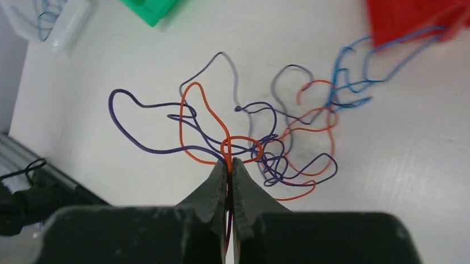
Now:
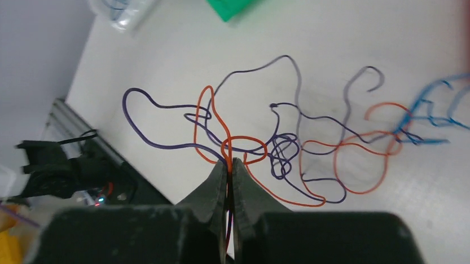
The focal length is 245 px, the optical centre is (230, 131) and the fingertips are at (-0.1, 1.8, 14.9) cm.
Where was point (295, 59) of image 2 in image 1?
[229, 55]
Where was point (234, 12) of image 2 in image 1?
[160, 16]
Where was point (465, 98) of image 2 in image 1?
[373, 58]
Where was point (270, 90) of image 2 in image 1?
[215, 91]
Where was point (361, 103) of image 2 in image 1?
[291, 89]
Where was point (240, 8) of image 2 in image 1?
[166, 10]
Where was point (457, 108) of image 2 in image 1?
[369, 68]
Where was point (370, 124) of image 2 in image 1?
[305, 106]
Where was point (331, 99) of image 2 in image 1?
[266, 90]
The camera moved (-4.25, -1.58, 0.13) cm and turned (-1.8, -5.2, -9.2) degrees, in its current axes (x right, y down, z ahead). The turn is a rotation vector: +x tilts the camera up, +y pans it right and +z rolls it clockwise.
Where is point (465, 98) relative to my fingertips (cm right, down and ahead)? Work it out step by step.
In image 1: (373, 58)
Lens distortion: small
With the camera's turn undone = (373, 58) rotated by (1.8, 5.2, 9.2) degrees = (417, 72)
Parallax in x = 417 - 465 = -48 px
Pixels from centre = 417 - 230 = 187 px
Depth = (focal length * move right - pixels from centre * move ahead) / parallax = (245 * (-4.25) - 187 * 0.13) / (-48) = (-1041.25 - 24.31) / (-48) = -1065.56 / (-48) = 22.2 cm
Right of the camera ~ 21.7 cm
Down from the camera ~ -3.0 cm
From the fingertips = (right, down, depth) - fingertips = (21.7, -3.0, 22.2) - (-0.1, 1.8, 14.9) = (21.8, -4.8, 7.3) cm
Would the fingertips close on that exact spot? no
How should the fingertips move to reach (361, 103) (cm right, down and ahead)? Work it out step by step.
In image 1: (291, 89)
Lens distortion: small
With the camera's turn undone = (291, 89) rotated by (1.8, 5.2, 9.2) degrees = (322, 92)
Parallax in x = 322 - 361 = -39 px
Pixels from centre = 322 - 230 = 92 px
Depth = (focal length * move right - pixels from centre * move ahead) / parallax = (245 * (-4.25) - 92 * 0.13) / (-39) = (-1041.25 - 11.96) / (-39) = -1053.21 / (-39) = 27.0 cm
Right of the camera = (x - centre x) * depth / focal length = (361 - 230) * 27.0 / 245 = 14.4 cm
Down from the camera = (y - centre y) * depth / focal length = (103 - 131) * 27.0 / 245 = -3.1 cm
From the fingertips = (right, down, depth) - fingertips = (14.4, -3.1, 27.0) - (-0.1, 1.8, 14.9) = (14.5, -4.9, 12.1) cm
Would the fingertips close on that exact spot? no
